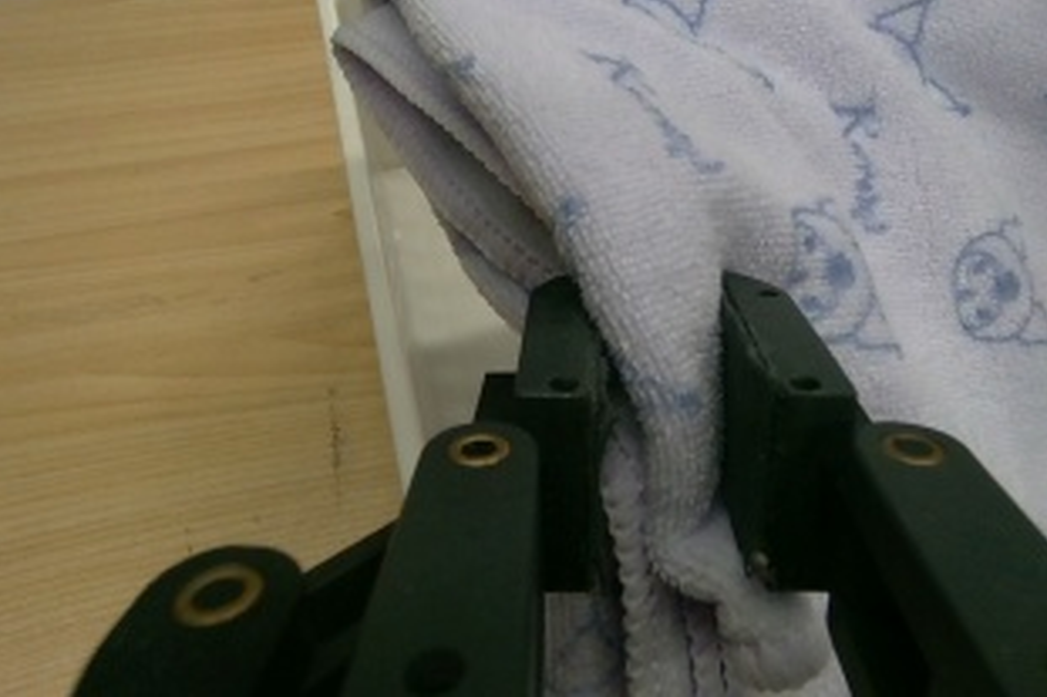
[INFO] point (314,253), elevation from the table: 0cm
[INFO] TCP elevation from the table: 13cm
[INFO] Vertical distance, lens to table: 22cm
